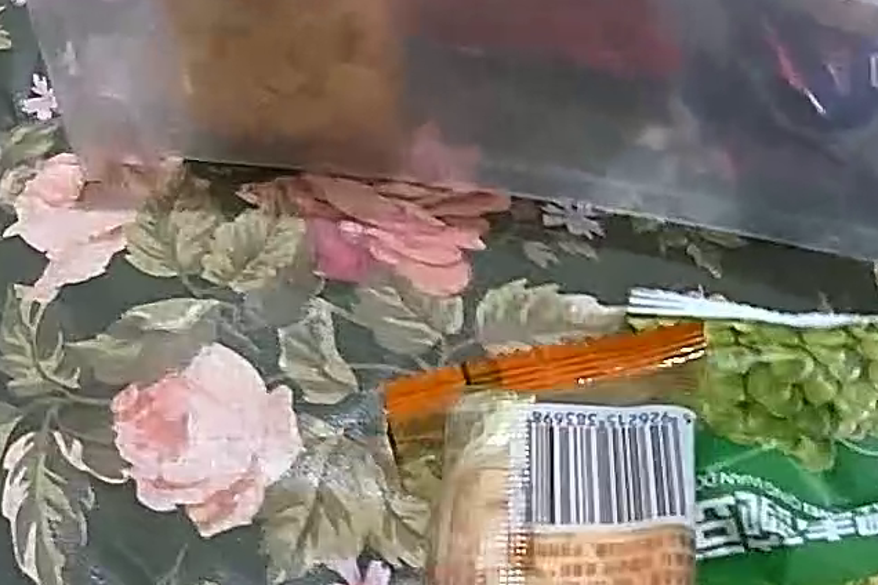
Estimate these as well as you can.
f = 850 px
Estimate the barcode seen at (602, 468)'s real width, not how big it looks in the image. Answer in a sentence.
The barcode seen at (602, 468) has a width of 2.2cm.
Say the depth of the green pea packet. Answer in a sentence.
The green pea packet sits 12.6cm from the camera.
